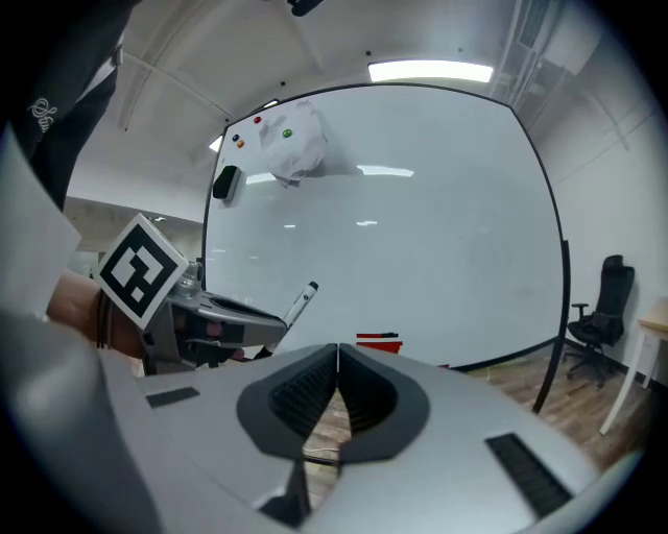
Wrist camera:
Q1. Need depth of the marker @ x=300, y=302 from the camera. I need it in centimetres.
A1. Roughly 20.3 cm

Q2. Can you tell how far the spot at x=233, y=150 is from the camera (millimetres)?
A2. Roughly 438 mm

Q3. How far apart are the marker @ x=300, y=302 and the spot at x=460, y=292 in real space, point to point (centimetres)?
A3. Roughly 34.6 cm

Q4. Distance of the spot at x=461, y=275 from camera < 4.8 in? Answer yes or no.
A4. No

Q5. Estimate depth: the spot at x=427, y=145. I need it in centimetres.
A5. Roughly 32.1 cm

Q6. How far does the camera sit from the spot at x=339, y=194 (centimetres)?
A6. Roughly 36.1 cm

